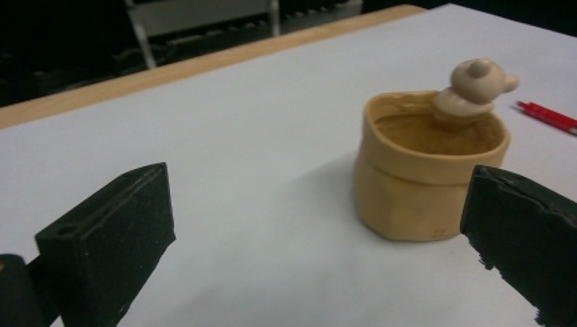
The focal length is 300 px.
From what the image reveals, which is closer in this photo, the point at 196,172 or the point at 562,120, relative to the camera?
the point at 196,172

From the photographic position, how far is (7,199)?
9.38 inches

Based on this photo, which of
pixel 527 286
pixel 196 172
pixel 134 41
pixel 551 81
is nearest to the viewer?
pixel 527 286

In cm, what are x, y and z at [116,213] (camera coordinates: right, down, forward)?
(-3.9, 1.1, 6.6)

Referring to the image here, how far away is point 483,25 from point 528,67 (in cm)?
15.2

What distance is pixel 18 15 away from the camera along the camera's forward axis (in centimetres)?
132.4

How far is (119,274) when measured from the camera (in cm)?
6.7

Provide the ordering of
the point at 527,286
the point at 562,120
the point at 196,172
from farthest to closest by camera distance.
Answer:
1. the point at 562,120
2. the point at 196,172
3. the point at 527,286

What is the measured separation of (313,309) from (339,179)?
106 millimetres

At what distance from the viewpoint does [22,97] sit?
131.4 cm

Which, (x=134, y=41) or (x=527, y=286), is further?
(x=134, y=41)

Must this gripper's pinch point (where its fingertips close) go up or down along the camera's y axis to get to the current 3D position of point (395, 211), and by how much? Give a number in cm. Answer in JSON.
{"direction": "down", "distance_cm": 2.1}

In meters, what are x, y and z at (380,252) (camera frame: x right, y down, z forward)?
(0.061, 0.059, 0.195)

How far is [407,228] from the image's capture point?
0.18 metres

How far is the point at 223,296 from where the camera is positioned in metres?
0.18

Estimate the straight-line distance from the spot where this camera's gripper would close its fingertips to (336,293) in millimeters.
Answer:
97

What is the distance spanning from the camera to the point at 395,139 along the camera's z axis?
0.679 ft

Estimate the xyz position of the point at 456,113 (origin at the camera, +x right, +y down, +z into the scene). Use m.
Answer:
(0.100, -0.030, 0.175)

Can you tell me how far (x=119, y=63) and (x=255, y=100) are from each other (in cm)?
171.7

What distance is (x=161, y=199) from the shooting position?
8.3cm

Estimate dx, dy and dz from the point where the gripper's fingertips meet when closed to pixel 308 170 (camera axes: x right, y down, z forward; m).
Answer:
(0.007, -0.001, 0.138)

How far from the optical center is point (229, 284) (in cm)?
18.3

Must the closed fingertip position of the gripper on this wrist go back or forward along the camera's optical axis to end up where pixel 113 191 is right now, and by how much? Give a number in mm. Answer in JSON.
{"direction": "back", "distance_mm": 41}

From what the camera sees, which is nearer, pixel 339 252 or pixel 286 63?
pixel 339 252

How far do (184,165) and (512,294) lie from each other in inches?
9.94

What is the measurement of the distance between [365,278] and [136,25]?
5.478 feet

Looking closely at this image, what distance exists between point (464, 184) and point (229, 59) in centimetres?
39.4
